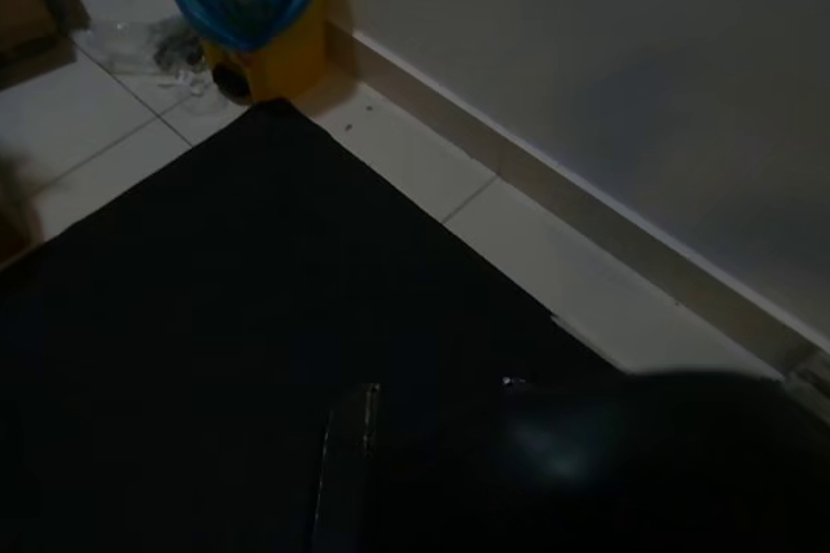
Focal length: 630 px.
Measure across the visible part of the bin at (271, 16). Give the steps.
Real span ≈ 24.0 cm
Endpoints: (188, 21), (328, 14)
Span in the image = √((328 − 188)² + (21 − 14)²) = 140 px
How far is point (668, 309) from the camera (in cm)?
94.1
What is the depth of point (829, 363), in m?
0.808
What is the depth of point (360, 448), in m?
0.077
